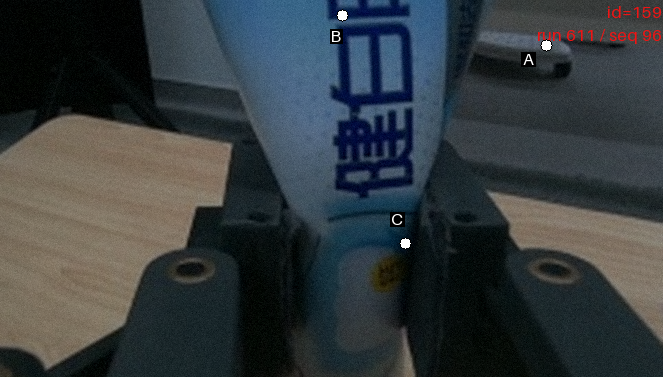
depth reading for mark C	9 centimetres
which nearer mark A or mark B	Mark B
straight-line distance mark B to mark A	201 centimetres
